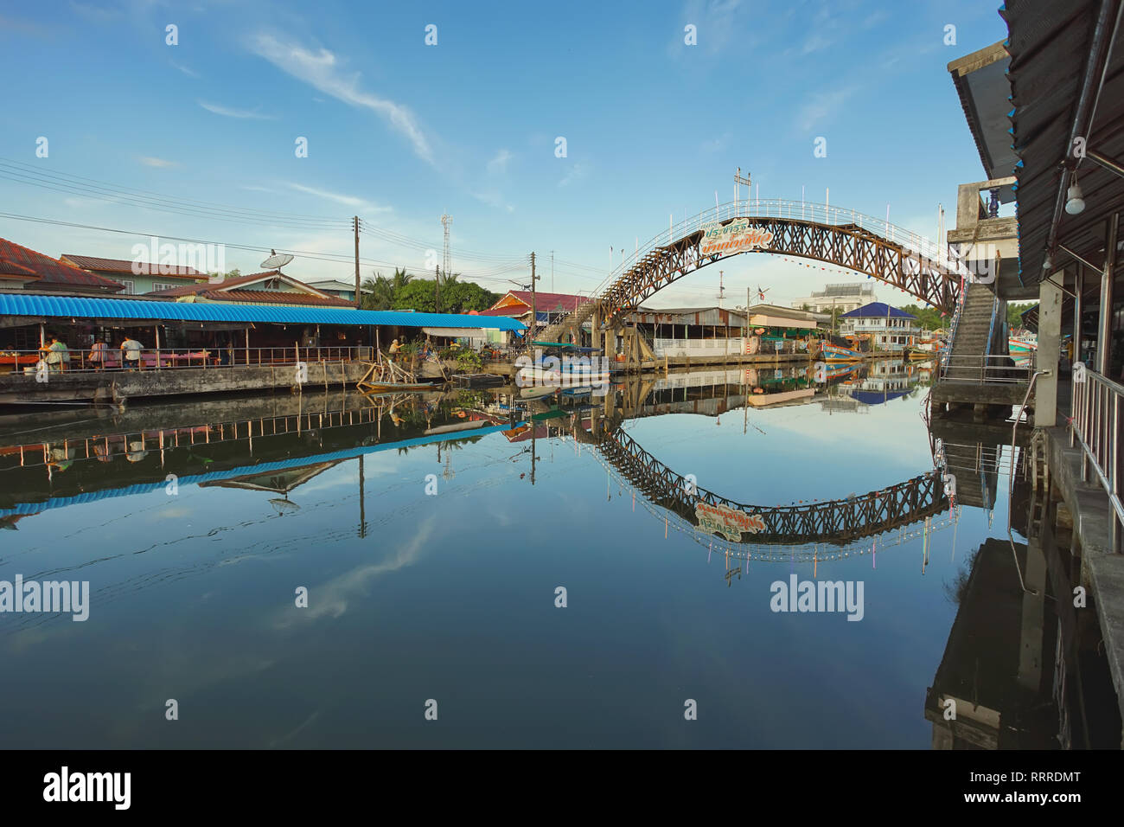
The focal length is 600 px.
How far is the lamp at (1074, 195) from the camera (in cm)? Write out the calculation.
Opposite edges: (1077, 180), (1072, 215)
Physical size: about 26.3 cm
Apparent size = sqrt((1077 - 1072)^2 + (215 - 180)^2) = 35 px
Distance = focal length * physical size / apparent size = 600 * 26.3 / 35 = 450.9 cm
